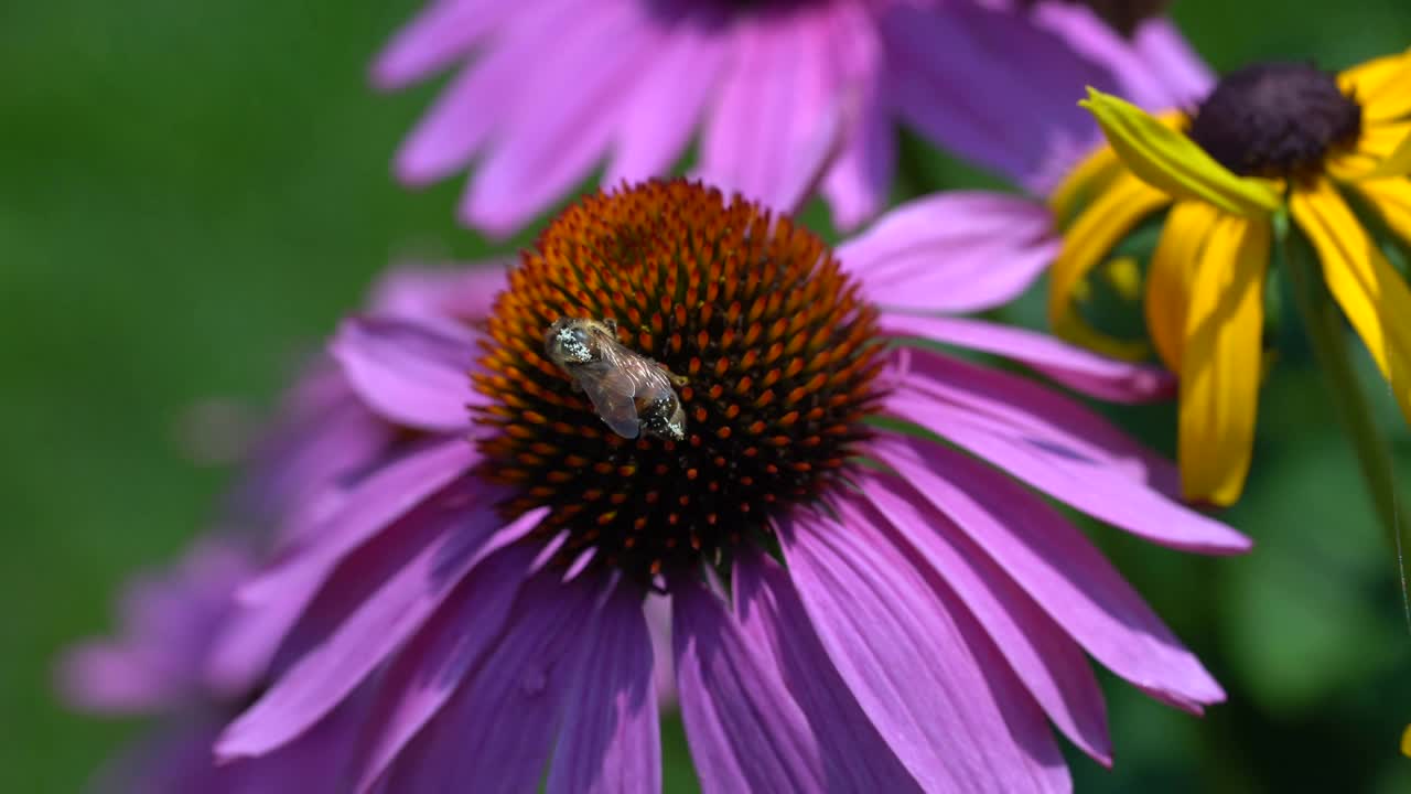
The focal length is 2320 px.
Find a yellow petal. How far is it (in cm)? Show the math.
Pixel: (1224, 360)
Endpoints: (1209, 501), (1238, 217)
Size in pixels = sqrt((1238 - 1209)^2 + (501 - 217)^2) = 285 px
True size: about 2.2 cm
Depth = focal length * true size / size in pixels = 2320 * 2.2 / 285 = 17.9 cm
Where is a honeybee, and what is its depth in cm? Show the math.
Pixel: (617, 378)
Endpoints: (553, 324), (685, 437)
Size in pixels = sqrt((685 - 553)^2 + (437 - 324)^2) = 174 px
True size: about 1.4 cm
Depth = focal length * true size / size in pixels = 2320 * 1.4 / 174 = 18.7 cm
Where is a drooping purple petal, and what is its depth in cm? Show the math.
Pixel: (1072, 478)
Endpoints: (887, 398), (1240, 551)
Size in pixels = sqrt((1240 - 887)^2 + (551 - 398)^2) = 385 px
True size: about 3.1 cm
Depth = focal length * true size / size in pixels = 2320 * 3.1 / 385 = 18.7 cm
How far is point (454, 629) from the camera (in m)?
0.19
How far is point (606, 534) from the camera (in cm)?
19.4
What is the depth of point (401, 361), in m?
0.22
